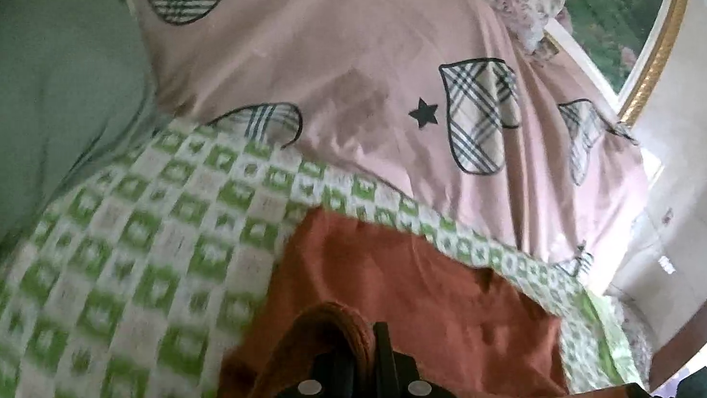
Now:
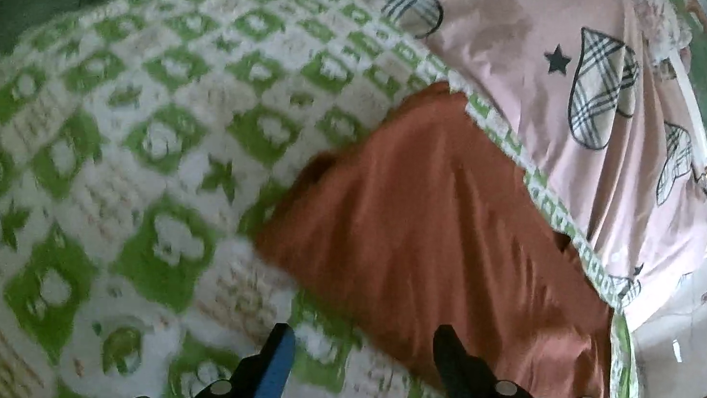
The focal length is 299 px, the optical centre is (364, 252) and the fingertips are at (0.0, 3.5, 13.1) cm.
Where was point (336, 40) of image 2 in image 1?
[208, 212]
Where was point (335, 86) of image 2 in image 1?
[221, 269]
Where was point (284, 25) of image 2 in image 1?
[161, 222]
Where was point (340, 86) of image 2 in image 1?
[224, 266]
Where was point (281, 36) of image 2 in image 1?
[162, 237]
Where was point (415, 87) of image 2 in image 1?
[293, 218]
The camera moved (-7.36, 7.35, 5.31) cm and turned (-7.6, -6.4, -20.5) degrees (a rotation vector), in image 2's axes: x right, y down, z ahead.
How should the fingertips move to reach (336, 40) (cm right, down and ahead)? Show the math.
In image 1: (208, 212)
Lens distortion: too large to triangulate
Estimated depth ≈ 23.2 cm
Right of the camera ≈ -2.7 cm
Down from the camera ≈ -20.3 cm
Offset = (right, down, depth) - fingertips = (-2.7, -20.3, 23.2) - (0.0, 3.5, 13.1) = (-2.7, -23.8, 10.1) cm
Between the fingers? no
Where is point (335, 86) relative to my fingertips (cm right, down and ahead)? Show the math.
In image 1: (221, 269)
Lens distortion: too large to triangulate
Estimated depth ≈ 21.3 cm
Right of the camera ≈ -2.3 cm
Down from the camera ≈ -13.4 cm
Offset = (right, down, depth) - fingertips = (-2.3, -13.4, 21.3) - (0.0, 3.5, 13.1) = (-2.3, -16.9, 8.2) cm
Between the fingers? no
